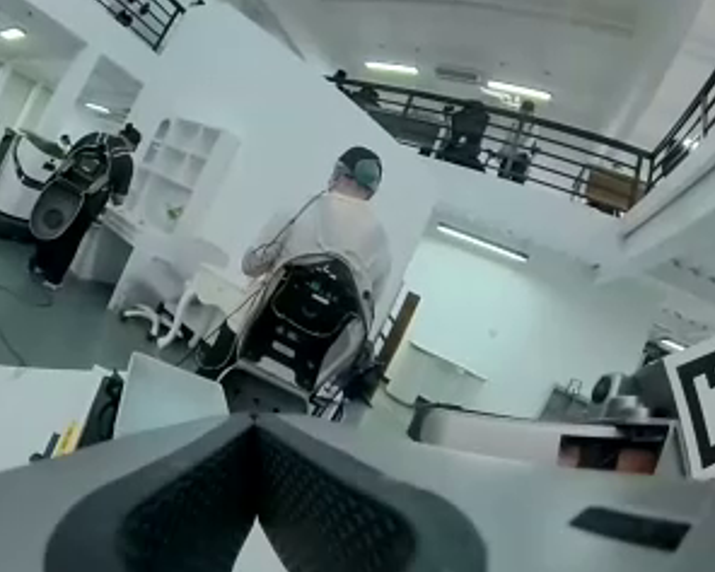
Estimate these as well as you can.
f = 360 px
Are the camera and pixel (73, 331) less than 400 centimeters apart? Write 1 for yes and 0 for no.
1
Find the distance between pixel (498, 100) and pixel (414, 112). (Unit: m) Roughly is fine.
About 1.95 meters.
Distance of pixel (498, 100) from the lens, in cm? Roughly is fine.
About 546 centimeters.
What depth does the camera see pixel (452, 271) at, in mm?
About 4579 millimeters.
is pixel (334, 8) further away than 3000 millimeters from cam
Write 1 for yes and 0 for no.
1
